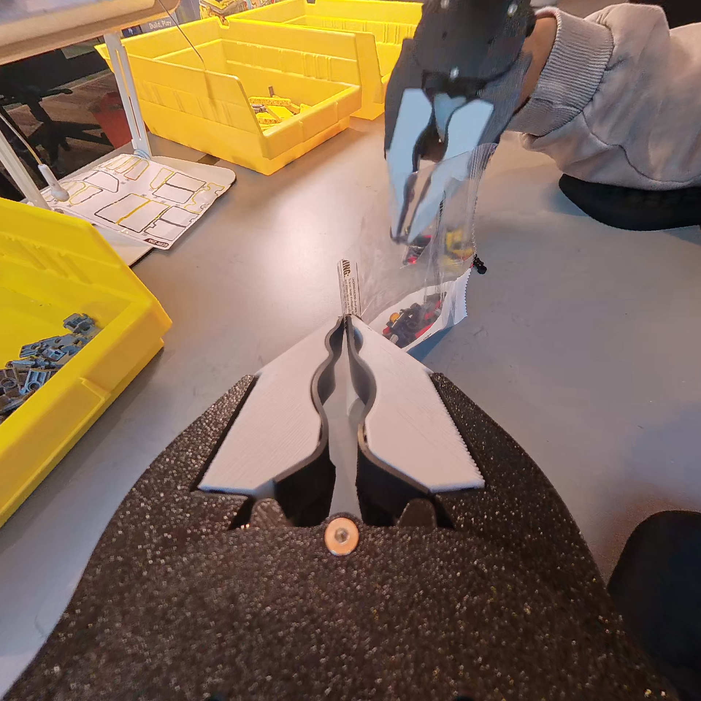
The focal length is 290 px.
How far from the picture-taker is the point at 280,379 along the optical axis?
95mm

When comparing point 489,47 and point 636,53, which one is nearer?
point 489,47

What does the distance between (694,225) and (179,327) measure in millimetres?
522

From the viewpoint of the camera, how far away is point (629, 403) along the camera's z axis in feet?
0.66

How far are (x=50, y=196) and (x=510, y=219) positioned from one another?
51.1 cm

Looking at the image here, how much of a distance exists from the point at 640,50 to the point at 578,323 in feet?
0.73

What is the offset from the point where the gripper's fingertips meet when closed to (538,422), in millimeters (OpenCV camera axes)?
(126, 63, 44)

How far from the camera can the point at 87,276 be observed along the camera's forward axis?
20.3cm

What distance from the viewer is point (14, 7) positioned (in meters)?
0.19

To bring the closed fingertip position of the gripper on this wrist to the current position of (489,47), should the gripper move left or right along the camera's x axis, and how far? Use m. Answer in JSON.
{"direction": "right", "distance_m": 0.091}

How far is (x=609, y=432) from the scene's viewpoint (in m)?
0.19

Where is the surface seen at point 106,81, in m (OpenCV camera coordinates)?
(-1.893, -2.082, 2.278)

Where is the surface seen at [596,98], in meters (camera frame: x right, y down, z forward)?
(0.212, -0.218, 0.254)

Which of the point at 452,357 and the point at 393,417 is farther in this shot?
the point at 452,357

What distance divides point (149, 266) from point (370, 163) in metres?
0.31

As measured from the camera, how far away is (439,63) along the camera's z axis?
0.20 meters

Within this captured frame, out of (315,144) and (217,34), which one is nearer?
(315,144)

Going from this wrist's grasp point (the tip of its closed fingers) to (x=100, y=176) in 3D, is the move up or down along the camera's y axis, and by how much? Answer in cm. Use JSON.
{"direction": "up", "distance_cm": 19.0}

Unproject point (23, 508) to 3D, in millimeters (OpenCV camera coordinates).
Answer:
(-196, 94, 176)

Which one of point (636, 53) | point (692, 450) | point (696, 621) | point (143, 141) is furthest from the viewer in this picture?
point (143, 141)

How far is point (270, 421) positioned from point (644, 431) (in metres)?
0.24

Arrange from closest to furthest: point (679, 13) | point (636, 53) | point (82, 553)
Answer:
point (82, 553)
point (636, 53)
point (679, 13)

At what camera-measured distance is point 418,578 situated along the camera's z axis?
0.05 metres

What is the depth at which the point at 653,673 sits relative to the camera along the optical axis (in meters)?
0.11

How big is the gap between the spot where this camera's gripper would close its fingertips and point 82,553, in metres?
0.20

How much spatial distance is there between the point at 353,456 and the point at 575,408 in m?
0.16

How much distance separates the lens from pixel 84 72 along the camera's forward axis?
1.38 meters
